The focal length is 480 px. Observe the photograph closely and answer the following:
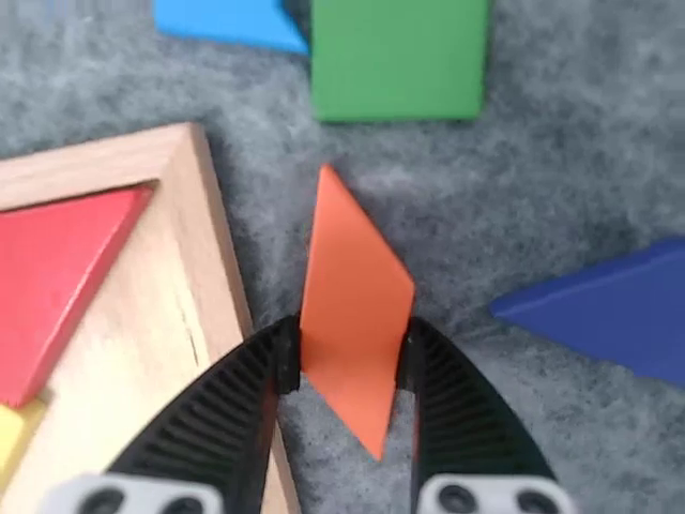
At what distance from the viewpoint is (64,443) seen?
135 millimetres

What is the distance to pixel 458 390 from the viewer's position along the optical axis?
0.097 m

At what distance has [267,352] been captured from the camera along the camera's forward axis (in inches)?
4.22

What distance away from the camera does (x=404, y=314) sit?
0.369ft

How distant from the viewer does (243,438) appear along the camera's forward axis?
3.37 inches

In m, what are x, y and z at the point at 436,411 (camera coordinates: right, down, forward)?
(0.016, 0.029, 0.092)

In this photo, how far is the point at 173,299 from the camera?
0.122 m

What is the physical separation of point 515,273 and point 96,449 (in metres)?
0.122

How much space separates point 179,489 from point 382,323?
56mm

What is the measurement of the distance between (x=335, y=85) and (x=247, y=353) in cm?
6.0

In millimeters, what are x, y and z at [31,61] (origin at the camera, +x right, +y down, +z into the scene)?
(-75, -46, 112)

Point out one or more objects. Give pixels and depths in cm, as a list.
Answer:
- orange parallelogram (354,306): 11.3 cm

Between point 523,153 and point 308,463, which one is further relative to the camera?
point 308,463

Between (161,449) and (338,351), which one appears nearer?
(161,449)

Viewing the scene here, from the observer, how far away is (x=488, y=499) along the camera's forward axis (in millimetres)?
72

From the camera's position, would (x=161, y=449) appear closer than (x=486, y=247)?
Yes

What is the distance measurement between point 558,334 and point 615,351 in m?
0.014

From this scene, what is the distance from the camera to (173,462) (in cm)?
7.9
